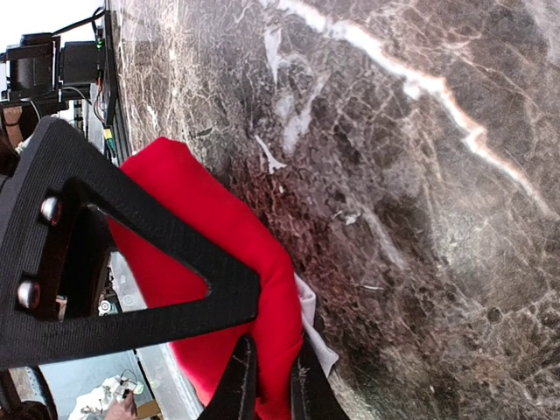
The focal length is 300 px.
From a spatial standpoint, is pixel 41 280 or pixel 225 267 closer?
pixel 41 280

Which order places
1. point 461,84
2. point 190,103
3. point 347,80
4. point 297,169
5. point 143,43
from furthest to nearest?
point 143,43, point 190,103, point 297,169, point 347,80, point 461,84

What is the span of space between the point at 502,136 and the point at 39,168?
10.2cm

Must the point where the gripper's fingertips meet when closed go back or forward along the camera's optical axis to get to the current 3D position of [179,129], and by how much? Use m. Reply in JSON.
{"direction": "forward", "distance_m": 0.065}

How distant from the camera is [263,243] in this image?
0.319 ft

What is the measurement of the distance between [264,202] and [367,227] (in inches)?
1.70

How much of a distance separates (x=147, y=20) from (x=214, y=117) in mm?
151

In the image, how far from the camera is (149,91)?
19.9 centimetres

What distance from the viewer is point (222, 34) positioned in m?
0.110

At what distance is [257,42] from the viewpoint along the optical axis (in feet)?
0.307

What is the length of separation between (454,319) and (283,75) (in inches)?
3.24

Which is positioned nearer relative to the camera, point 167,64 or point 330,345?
point 330,345

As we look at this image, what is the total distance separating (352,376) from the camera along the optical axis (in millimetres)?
84

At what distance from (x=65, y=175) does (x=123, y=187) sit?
0.054 ft

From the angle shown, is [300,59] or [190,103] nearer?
[300,59]

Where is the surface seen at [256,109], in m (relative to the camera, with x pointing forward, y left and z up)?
(0.100, 0.005, 0.035)

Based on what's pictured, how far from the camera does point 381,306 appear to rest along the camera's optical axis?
0.235ft

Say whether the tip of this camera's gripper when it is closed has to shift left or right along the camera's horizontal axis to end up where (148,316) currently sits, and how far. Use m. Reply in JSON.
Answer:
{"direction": "left", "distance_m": 0.032}

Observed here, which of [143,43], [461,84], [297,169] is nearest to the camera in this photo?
[461,84]

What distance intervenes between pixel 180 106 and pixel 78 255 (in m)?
0.094

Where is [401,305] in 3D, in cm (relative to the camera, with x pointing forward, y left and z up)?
(6.7, -3.2, -2.4)

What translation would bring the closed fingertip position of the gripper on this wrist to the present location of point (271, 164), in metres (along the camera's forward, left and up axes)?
(0.006, 0.000, 0.067)

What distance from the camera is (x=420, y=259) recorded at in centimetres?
6.2

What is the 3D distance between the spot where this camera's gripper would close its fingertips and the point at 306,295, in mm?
26

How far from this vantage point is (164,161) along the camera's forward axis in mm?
97

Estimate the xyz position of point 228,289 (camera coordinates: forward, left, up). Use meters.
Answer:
(0.083, 0.012, -0.023)

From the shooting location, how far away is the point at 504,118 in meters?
0.042
